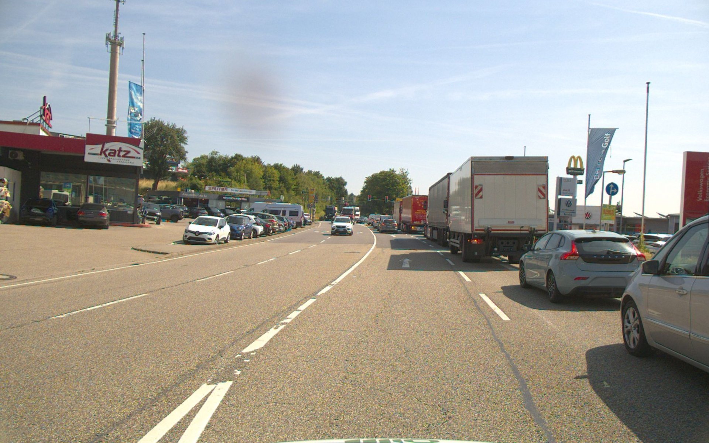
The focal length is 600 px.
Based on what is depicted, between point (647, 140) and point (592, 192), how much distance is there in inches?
293

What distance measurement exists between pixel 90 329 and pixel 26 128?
33.7 m

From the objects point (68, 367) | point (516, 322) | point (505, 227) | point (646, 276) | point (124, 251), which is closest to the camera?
point (68, 367)

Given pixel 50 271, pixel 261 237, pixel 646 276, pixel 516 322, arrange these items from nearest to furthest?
1. pixel 646 276
2. pixel 516 322
3. pixel 50 271
4. pixel 261 237

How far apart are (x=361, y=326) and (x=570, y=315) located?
3.96 m

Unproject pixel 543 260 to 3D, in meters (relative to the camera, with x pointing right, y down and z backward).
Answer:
(3.89, 0.86, -12.68)

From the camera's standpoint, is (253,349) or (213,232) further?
(213,232)

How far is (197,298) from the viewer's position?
11619 millimetres

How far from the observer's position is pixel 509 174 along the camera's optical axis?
66.6 ft

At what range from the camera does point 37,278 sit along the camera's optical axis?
1520cm

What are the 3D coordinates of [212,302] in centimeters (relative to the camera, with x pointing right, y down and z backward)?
(-273, 150, -1101)

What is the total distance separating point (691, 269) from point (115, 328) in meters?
7.36

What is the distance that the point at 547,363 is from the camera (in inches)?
259

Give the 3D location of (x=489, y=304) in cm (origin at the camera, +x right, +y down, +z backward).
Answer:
(243, 155, -1124)

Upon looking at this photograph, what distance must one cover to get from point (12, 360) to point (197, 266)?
1322 centimetres

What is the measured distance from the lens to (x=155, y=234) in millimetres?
35418

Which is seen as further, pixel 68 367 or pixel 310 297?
pixel 310 297

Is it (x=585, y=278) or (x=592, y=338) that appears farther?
(x=585, y=278)

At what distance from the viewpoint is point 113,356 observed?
6.70m

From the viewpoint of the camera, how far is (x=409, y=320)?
9278 mm

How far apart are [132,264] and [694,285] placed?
715 inches

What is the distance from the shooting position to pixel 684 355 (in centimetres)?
616

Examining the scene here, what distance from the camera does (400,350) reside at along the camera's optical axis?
7100 mm
